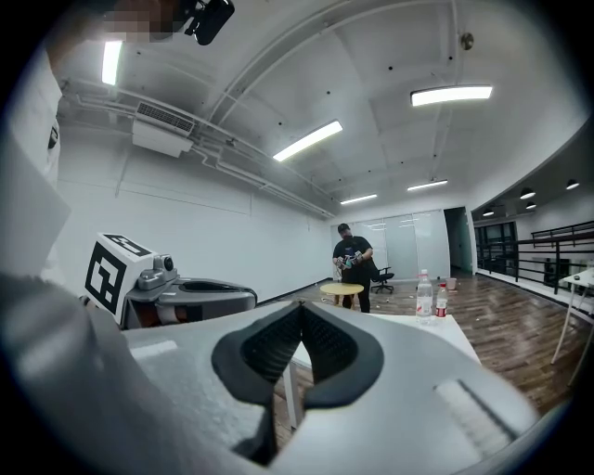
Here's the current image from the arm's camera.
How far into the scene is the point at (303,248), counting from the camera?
The estimated depth of the point at (303,248) from the camera is 4.54 m.

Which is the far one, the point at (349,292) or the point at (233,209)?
Checking the point at (349,292) against the point at (233,209), the farther from the camera turns out to be the point at (233,209).

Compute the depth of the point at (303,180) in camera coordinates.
The depth of the point at (303,180) is 4.18 m.

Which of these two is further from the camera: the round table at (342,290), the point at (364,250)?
Given the round table at (342,290) and the point at (364,250), the farther one from the lens is the point at (364,250).

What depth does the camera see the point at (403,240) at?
The depth at the point at (403,240) is 4.17 m.

